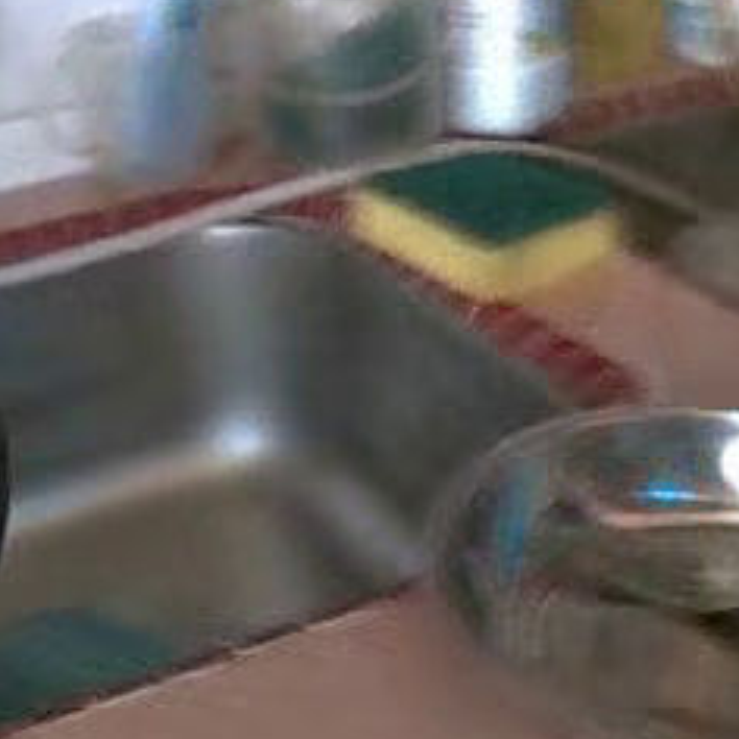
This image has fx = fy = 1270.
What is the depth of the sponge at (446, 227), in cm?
54.6
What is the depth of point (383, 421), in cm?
57.8
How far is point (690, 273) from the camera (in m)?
0.505
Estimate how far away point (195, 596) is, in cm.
57.4
